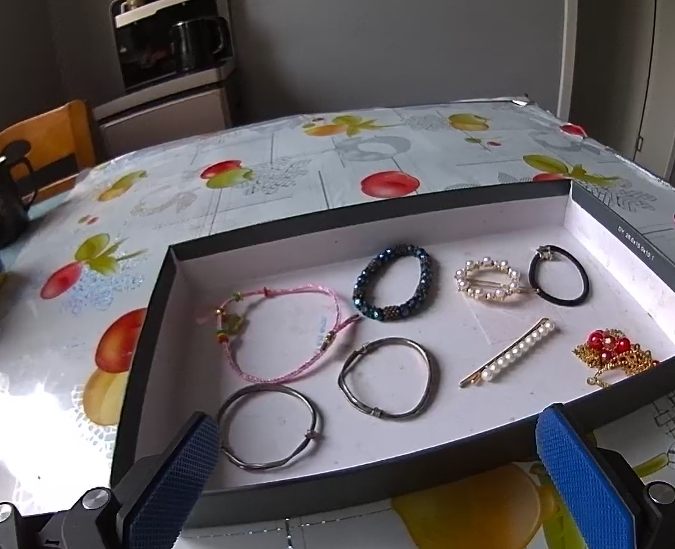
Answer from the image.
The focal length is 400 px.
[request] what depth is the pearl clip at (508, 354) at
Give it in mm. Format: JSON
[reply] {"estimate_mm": 185}
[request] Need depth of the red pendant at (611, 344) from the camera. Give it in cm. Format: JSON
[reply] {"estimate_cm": 16.6}
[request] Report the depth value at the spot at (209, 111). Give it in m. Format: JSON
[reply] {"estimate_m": 0.987}
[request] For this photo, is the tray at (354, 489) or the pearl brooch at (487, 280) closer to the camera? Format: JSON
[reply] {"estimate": "tray"}
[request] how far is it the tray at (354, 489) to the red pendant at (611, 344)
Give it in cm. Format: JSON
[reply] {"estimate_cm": 14.8}
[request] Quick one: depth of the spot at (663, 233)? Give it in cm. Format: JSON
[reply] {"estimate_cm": 25.7}
